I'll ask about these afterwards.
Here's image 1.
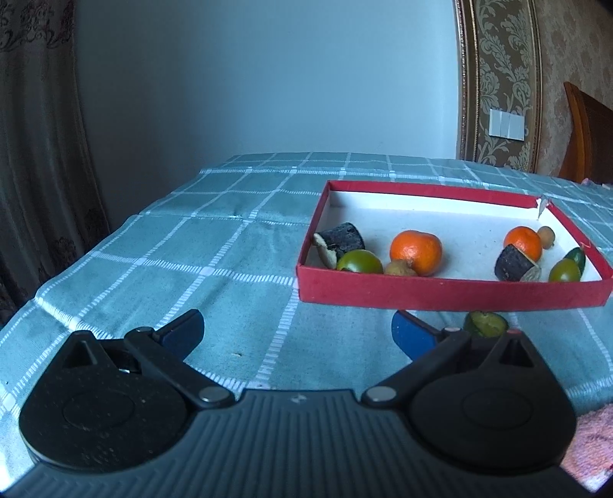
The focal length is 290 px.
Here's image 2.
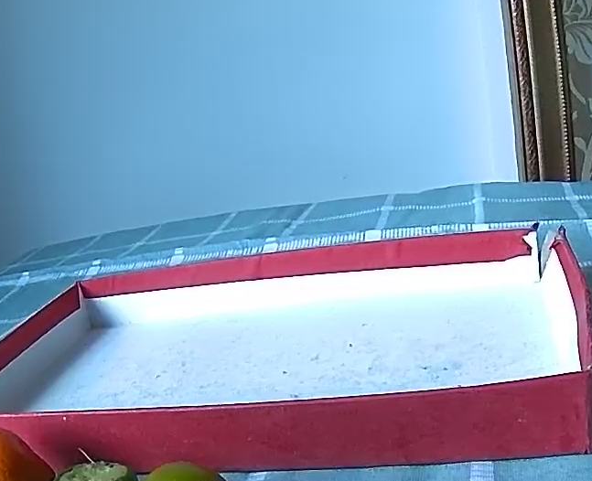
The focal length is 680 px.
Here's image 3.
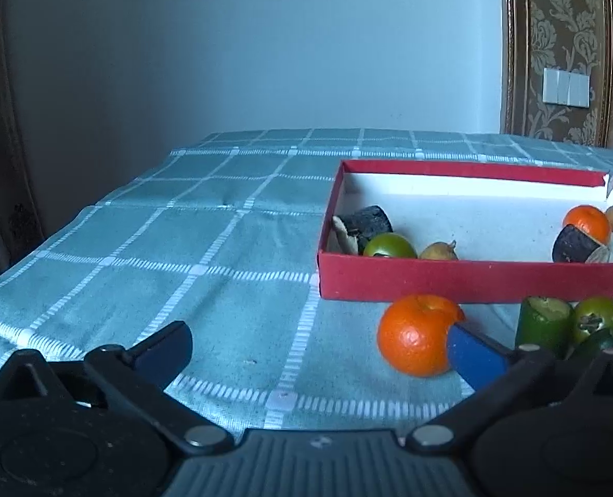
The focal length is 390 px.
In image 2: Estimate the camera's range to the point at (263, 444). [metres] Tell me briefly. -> Roughly 0.254 metres from the viewpoint.
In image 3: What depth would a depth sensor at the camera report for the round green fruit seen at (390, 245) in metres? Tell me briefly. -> 0.235 metres or so.
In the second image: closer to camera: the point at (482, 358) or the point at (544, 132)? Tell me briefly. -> It's the point at (482, 358).
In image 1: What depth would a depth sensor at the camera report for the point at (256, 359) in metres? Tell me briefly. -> 0.170 metres from the camera.
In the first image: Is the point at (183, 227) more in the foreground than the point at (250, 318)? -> No.
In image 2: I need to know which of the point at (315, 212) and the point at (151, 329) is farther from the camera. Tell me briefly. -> The point at (315, 212) lies farther out.
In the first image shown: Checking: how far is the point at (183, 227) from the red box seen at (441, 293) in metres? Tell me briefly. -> Best guess: 0.298 metres.
